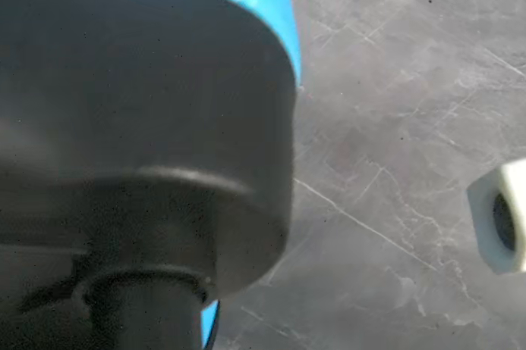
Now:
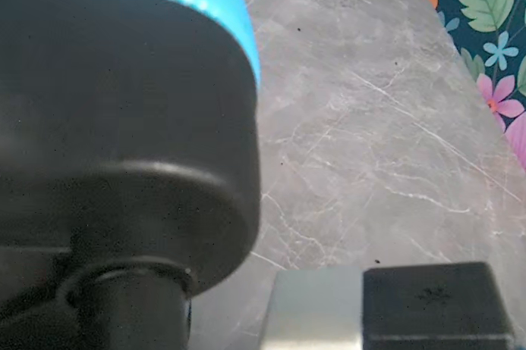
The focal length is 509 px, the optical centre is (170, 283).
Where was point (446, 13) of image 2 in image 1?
out of view
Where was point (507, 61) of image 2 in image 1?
out of view
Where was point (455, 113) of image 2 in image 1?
out of view
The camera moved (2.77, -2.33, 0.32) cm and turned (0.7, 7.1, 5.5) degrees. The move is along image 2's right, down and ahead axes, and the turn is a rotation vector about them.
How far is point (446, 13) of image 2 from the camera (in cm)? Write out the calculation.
Match in image 1: out of view, so can't triangulate
Depth ≈ 51.3 cm
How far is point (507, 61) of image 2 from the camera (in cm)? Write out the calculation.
Match in image 1: out of view, so can't triangulate
Depth ≈ 47.9 cm
